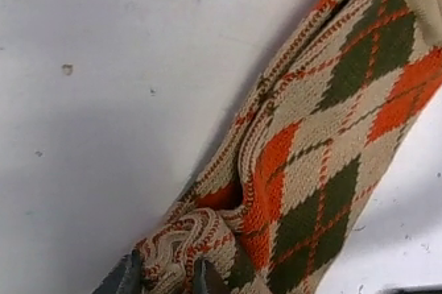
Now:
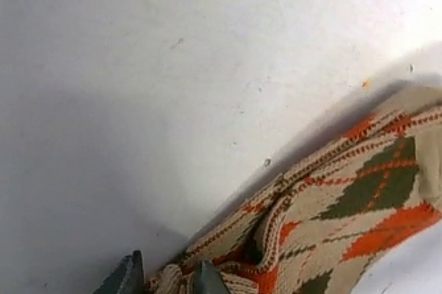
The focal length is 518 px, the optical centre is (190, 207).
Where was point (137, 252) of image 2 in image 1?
moved
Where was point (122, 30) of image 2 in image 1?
out of view
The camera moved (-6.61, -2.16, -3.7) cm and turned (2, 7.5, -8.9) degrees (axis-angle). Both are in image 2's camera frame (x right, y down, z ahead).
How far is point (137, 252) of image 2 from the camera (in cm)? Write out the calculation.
In image 1: it moved, so can't triangulate
Depth: about 14.9 cm
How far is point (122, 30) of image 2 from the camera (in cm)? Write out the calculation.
In image 1: out of view, so can't triangulate
Depth: about 11.7 cm
